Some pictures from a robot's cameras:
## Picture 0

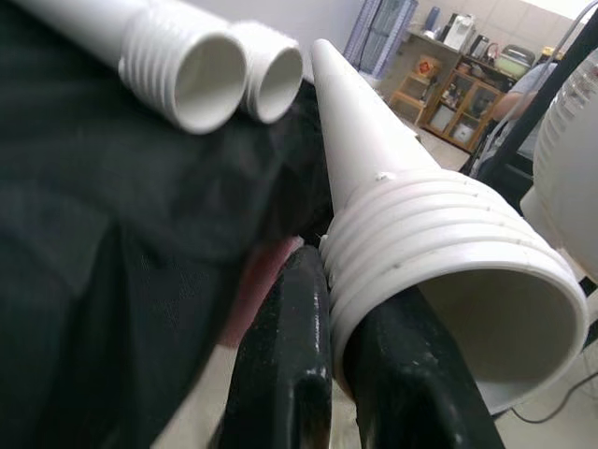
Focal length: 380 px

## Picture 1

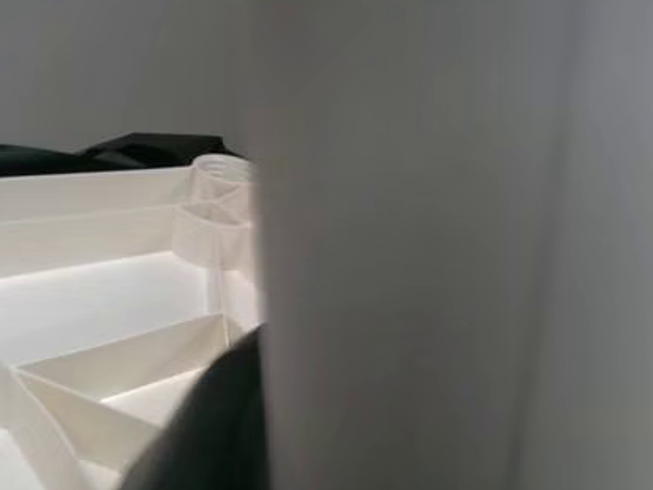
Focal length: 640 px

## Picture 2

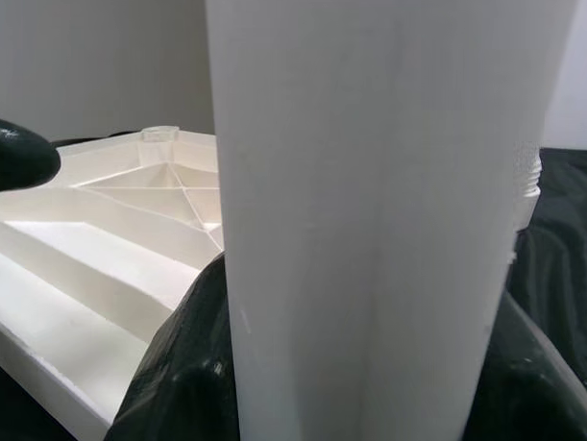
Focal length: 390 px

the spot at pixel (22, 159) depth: 4 in
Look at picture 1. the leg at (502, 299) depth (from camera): 2 in
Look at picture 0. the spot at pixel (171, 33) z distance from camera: 6 in
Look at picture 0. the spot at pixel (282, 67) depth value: 9 in
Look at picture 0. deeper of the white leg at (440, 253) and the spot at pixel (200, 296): the spot at pixel (200, 296)
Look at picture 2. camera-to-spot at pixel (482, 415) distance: 2 in
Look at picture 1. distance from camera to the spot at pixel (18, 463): 10 in
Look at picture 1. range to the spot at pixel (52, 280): 15 in
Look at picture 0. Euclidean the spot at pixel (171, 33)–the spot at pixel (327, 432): 6 in
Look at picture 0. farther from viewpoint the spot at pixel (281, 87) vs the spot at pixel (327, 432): the spot at pixel (281, 87)
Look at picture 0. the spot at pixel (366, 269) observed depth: 3 in
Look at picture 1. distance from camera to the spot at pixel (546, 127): 2 in
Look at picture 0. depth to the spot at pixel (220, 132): 7 in
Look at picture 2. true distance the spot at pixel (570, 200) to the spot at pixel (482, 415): 15 in
